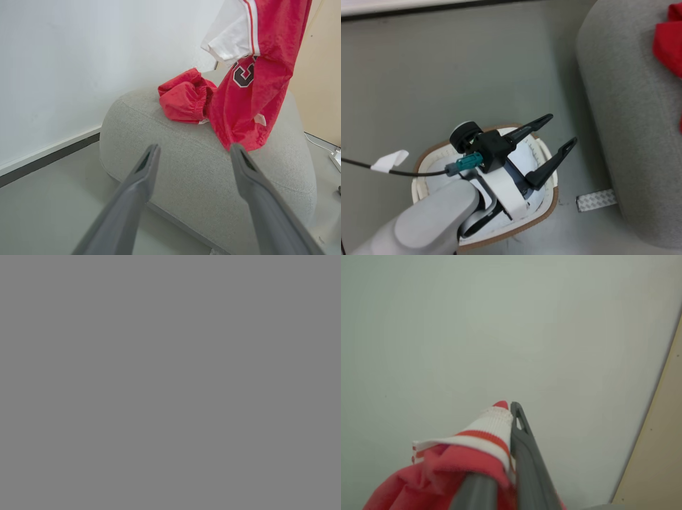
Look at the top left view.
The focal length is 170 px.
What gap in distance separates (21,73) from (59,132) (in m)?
0.225

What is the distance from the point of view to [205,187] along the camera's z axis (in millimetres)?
358

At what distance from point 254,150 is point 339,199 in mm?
850

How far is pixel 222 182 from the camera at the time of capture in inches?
13.47

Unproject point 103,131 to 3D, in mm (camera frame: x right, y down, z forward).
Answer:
(-176, 12, 485)

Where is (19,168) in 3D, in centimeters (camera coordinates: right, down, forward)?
(-45.5, 12.5, 55.3)

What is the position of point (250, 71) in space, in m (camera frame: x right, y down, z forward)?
(0.141, -0.101, 0.295)

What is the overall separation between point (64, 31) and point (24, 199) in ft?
1.605

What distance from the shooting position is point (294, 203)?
303 millimetres

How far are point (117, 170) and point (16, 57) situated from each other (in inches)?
14.48

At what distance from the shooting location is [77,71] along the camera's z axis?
0.591 meters

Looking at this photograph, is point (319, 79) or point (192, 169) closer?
point (192, 169)

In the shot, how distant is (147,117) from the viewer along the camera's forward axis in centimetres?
42.0

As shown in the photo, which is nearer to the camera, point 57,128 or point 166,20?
point 57,128

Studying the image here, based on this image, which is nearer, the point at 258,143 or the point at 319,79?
the point at 258,143

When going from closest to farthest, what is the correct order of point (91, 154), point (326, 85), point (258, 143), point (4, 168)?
point (258, 143) < point (4, 168) < point (91, 154) < point (326, 85)

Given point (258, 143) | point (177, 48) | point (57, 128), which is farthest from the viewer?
point (177, 48)

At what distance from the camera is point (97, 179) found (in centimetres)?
62.9

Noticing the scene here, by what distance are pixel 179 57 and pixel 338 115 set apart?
4.344 feet

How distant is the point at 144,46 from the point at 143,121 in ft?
1.647

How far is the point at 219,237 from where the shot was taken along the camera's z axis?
0.384 meters

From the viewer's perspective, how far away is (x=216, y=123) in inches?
14.65

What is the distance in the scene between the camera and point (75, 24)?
1.710ft
